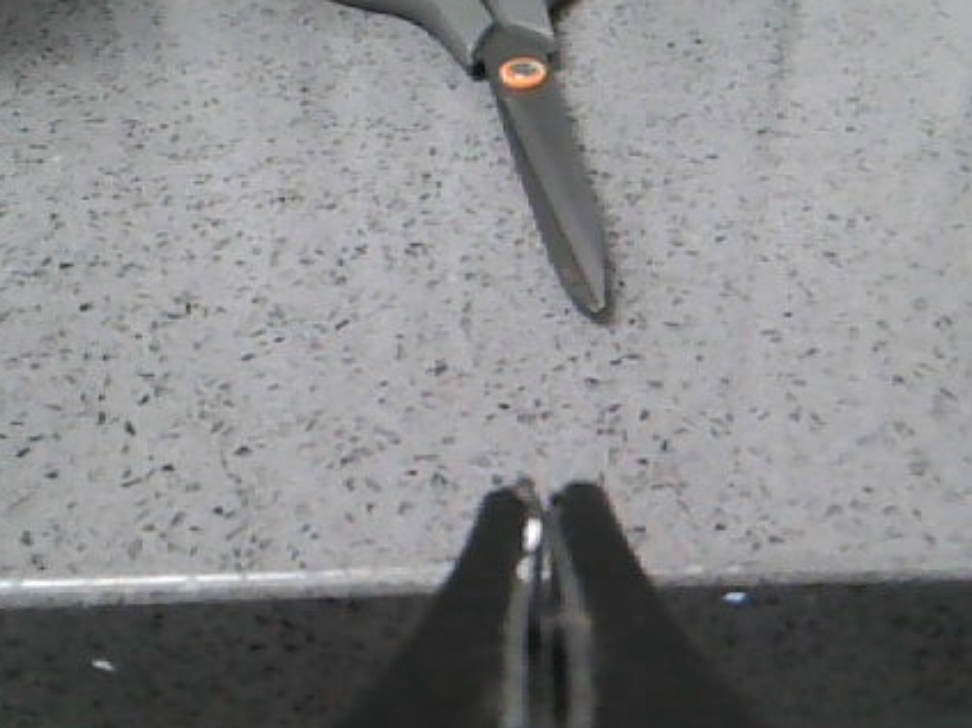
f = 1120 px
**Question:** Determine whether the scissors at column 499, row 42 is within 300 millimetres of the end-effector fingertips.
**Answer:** Yes

